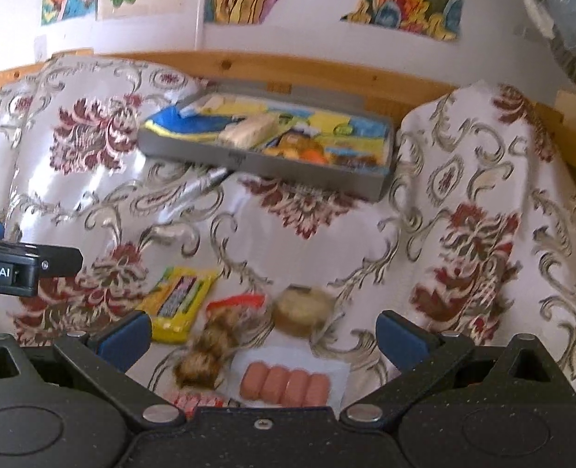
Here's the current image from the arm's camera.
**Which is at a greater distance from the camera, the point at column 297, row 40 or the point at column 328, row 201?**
the point at column 297, row 40

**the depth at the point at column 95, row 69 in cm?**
approx. 50.5 cm

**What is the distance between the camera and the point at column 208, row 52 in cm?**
approx. 60.7 cm

